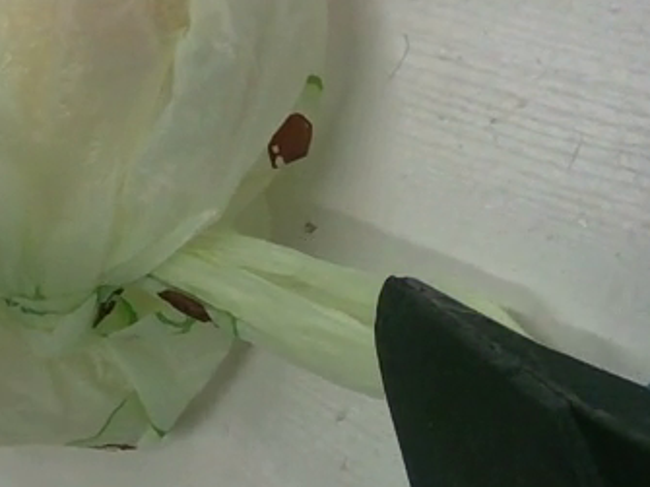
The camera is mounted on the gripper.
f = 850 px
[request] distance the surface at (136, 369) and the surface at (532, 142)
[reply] 6.3 inches
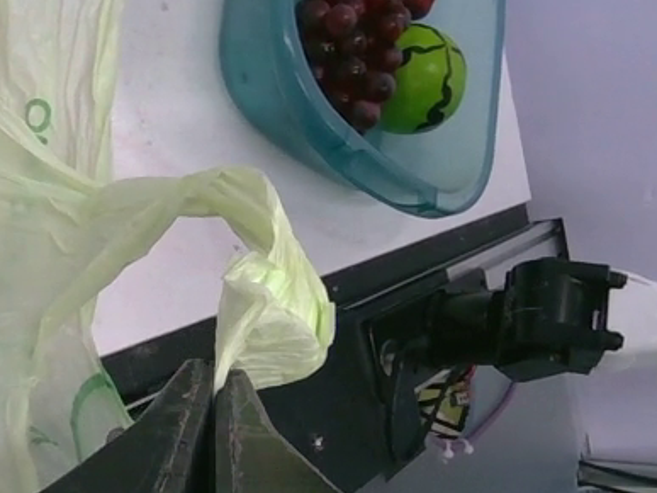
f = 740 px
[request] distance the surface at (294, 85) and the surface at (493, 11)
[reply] 11.4 inches
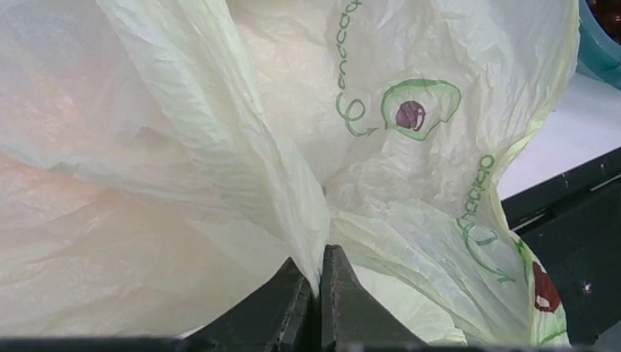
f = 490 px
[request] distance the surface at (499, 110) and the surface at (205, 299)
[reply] 7.7 inches
